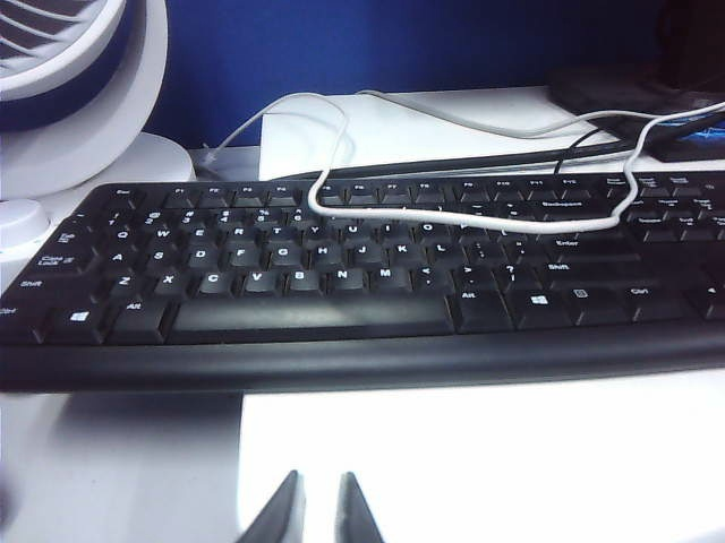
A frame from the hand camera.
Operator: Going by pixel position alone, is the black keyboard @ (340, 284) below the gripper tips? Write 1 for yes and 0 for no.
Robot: 0.
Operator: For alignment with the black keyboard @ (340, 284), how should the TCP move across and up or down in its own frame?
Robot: In the tool frame, pointing the fingers straight at the black keyboard @ (340, 284) calls for a shift of 0.6 centimetres to the left and 3.4 centimetres down.
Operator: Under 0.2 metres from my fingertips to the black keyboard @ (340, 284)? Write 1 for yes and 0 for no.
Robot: 1
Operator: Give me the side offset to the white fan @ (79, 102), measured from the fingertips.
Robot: Taken left-right from the claw, the white fan @ (79, 102) is located 20.4 centimetres to the left.
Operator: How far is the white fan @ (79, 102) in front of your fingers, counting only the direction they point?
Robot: The forward offset of the white fan @ (79, 102) from the gripper's fingertips along the approach axis is 31.7 centimetres.
